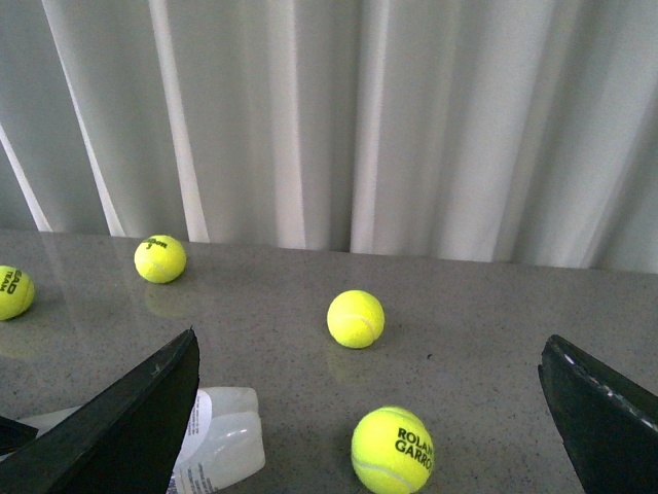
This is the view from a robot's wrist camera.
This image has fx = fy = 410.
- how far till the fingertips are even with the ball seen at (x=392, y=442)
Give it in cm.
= 12.5
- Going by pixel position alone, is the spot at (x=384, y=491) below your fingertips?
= yes
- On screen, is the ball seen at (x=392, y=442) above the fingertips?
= no
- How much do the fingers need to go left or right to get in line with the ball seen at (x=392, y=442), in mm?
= 40 right
